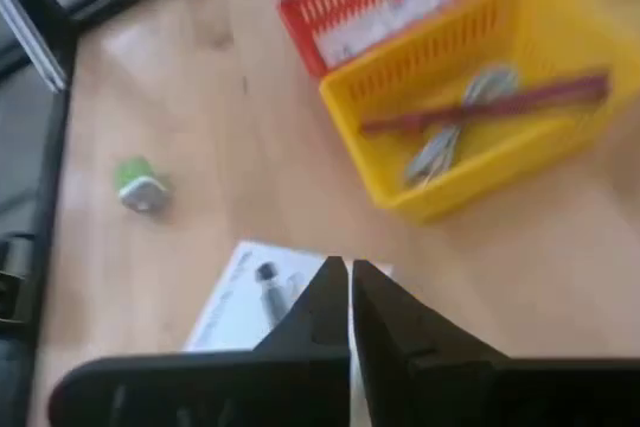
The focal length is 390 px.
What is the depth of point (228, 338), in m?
0.23
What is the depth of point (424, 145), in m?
0.27
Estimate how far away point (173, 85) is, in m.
0.42
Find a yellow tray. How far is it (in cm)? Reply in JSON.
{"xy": [554, 37], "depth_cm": 24.4}
